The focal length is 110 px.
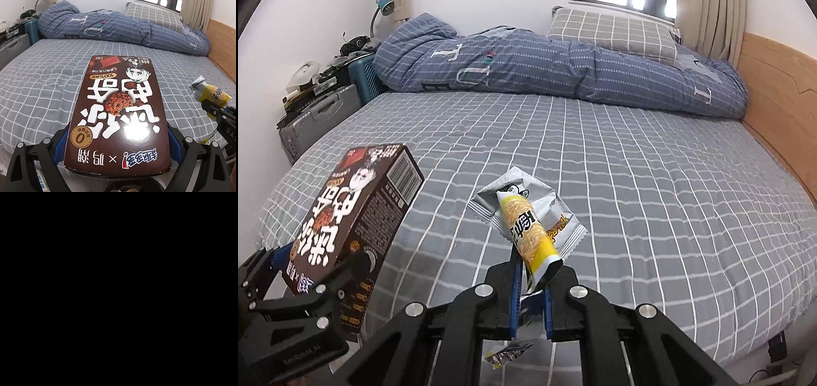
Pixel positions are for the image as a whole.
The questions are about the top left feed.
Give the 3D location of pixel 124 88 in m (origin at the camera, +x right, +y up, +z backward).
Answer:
(0.007, 0.008, -0.113)

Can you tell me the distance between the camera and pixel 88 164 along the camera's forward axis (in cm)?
6.8

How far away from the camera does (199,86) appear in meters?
0.138

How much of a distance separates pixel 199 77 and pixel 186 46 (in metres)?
0.952

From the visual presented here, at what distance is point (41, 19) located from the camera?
1.929 feet

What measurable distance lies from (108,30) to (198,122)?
0.814m

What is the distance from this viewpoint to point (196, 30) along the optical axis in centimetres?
94.1

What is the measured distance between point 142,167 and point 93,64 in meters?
0.130

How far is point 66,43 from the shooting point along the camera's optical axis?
0.683 metres

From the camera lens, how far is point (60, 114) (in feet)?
0.784

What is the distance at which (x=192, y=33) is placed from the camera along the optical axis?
2.706 feet

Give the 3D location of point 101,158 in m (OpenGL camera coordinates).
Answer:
(-0.012, -0.049, -0.072)

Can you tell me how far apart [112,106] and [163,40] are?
35.13 inches

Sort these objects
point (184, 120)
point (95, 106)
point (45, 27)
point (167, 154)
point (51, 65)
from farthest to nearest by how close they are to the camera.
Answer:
point (45, 27) > point (51, 65) > point (184, 120) > point (95, 106) > point (167, 154)

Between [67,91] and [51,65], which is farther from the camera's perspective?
[51,65]

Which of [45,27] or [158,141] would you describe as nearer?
[158,141]

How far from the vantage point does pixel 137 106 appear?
0.100m
